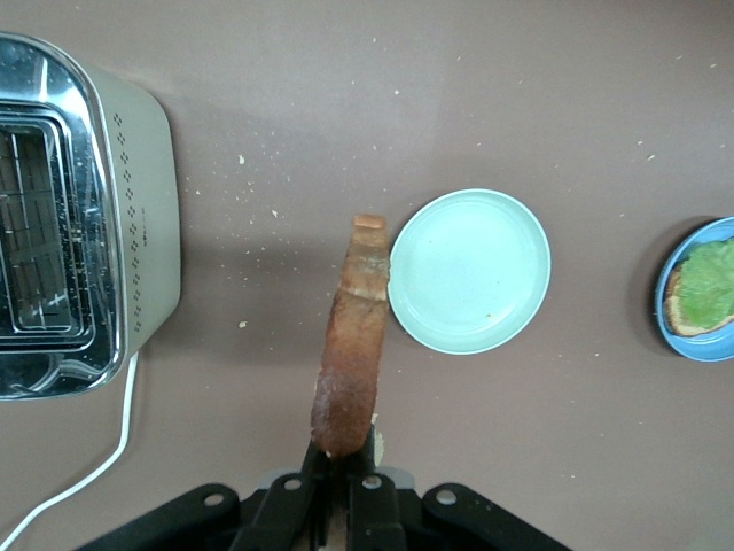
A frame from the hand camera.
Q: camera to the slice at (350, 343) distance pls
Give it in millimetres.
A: Close to 140 mm.
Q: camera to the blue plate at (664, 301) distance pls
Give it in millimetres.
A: Close to 570 mm.
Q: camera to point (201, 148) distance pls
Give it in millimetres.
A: Close to 463 mm.
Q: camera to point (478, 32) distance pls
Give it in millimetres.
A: Close to 473 mm.
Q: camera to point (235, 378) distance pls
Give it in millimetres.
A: Close to 532 mm.
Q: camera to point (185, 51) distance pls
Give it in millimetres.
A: Close to 438 mm.
